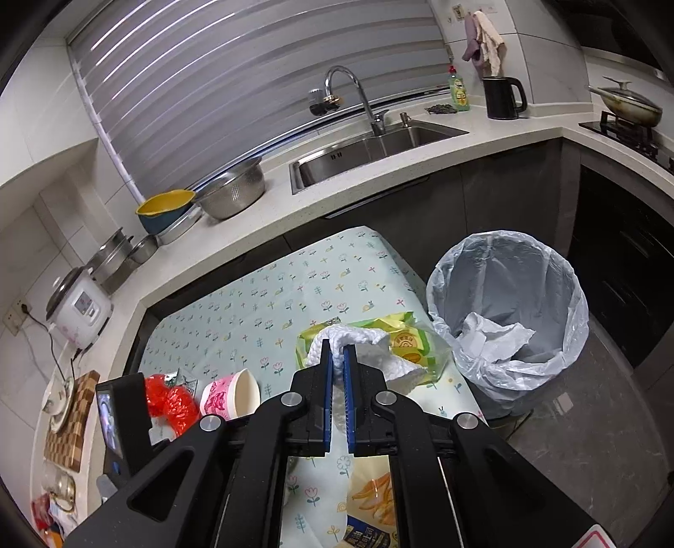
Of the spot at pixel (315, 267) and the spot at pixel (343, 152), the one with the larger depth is the spot at pixel (343, 152).
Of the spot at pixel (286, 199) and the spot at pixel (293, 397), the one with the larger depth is the spot at pixel (286, 199).
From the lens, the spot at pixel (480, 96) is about 83.5 cm away.
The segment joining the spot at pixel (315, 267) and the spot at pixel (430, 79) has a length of 113.6 cm.
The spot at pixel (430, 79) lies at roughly 91.2 cm from the camera.
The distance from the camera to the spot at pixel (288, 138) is 99.9 cm.
